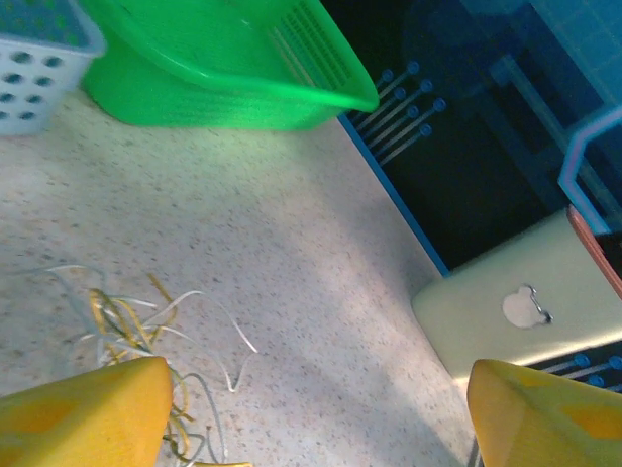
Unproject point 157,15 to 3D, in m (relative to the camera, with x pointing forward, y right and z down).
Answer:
(0.418, -0.164, -0.233)

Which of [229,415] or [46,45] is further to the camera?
[229,415]

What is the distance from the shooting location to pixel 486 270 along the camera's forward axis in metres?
0.433

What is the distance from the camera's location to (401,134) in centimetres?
65.5

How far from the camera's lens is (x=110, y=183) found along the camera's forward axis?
0.919 feet

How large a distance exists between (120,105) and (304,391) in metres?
0.259

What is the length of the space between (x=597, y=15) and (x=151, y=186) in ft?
1.873

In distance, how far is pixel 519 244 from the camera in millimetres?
414

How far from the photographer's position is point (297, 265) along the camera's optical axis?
377 millimetres

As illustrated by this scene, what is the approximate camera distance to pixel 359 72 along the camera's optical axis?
0.519 metres

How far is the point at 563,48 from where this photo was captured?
516mm

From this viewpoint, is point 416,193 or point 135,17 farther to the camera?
point 416,193

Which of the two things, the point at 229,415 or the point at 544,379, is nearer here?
the point at 544,379

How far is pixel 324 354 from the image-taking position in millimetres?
342

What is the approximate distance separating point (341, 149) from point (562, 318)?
35.6 centimetres

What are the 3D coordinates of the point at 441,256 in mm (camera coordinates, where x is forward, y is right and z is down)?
(663, 221, 38)

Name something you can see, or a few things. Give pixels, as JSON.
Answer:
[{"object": "cables", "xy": [141, 317]}]

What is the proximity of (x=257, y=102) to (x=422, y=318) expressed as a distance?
12.36 inches
